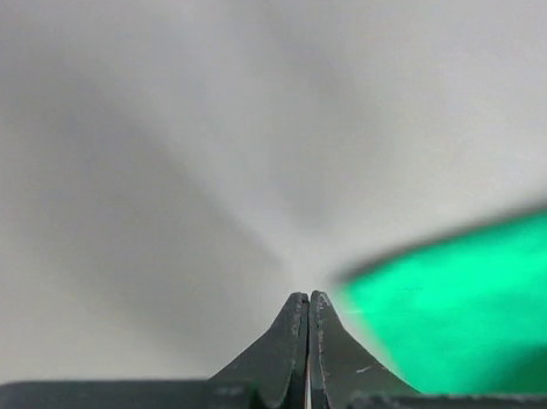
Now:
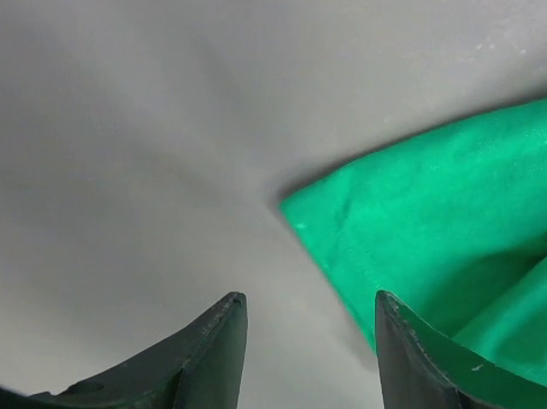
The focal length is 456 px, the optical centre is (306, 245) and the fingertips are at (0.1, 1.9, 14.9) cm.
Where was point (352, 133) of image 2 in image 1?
[418, 226]
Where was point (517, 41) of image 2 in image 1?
out of view
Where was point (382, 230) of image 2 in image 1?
[446, 317]
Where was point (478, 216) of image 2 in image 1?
out of view
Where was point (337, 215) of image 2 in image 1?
[401, 301]
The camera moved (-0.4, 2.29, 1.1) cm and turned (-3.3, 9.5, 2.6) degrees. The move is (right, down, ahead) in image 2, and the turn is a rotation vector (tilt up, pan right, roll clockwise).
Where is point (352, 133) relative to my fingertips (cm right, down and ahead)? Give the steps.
Same point in image 1: (418, 226)
Lens distortion: small
Corrected for the turn = (418, 226) rotated by (3.3, -9.5, -2.6) degrees = (339, 197)
Disparity in y = 197 - 133 = 64 px
Pixels from centre = 197 - 245 = -48 px
Depth = (focal length · move down - pixels from centre · move ahead) / disparity = (456 · 2.29 - (-48) · 1.1) / 64 = (1044.24 - (-52.8)) / 64 = 1097.04 / 64 = 17.1 cm
Right of the camera = (x - centre x) · depth / focal length = (352 - 306) · 17.1 / 456 = 1.7 cm
Down from the camera = (y - centre y) · depth / focal length = (133 - 245) · 17.1 / 456 = -4.2 cm
From the fingertips = (right, down, depth) - fingertips = (1.7, -4.2, 17.1) - (0.1, 1.9, 14.9) = (1.6, -6.1, 2.2) cm
If I closed now, would that point be between the fingertips? no
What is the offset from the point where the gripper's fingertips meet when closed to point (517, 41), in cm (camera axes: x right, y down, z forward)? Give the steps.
Same point in image 1: out of view, so can't triangulate
Estimated depth ≈ 15.8 cm
Right of the camera ≈ 7.4 cm
Down from the camera ≈ -7.2 cm
From the fingertips = (right, down, depth) - fingertips = (7.4, -7.2, 15.8) - (0.1, 1.9, 14.9) = (7.3, -9.1, 0.9) cm
If I closed now, would that point be between the fingertips? no
